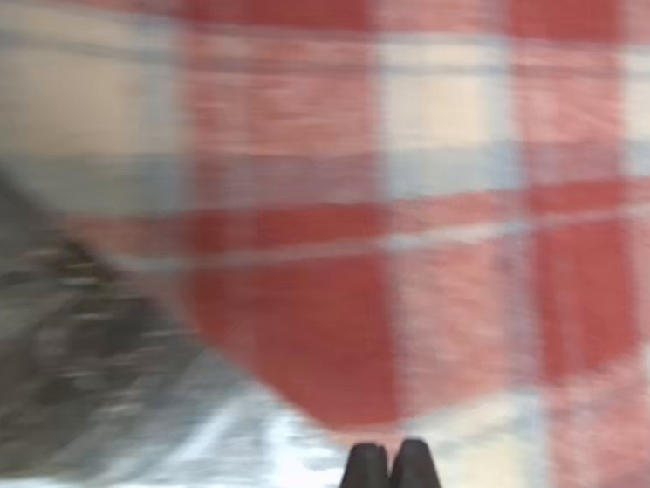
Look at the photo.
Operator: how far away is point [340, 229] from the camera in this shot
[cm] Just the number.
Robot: 15.3
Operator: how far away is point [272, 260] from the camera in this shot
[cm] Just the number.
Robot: 15.0
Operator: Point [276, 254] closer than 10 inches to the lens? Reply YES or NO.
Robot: YES.
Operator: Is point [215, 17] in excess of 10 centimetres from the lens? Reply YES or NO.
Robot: YES.
